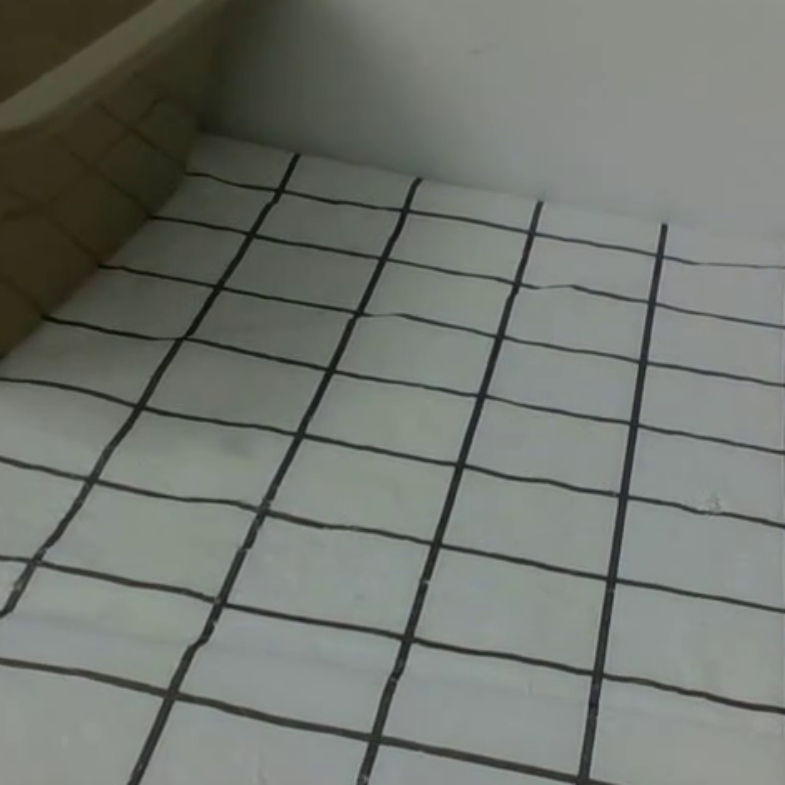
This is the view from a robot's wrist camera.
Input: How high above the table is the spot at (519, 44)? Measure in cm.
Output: Approximately 5.5 cm
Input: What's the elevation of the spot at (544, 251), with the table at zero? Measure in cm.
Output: Approximately 0.0 cm
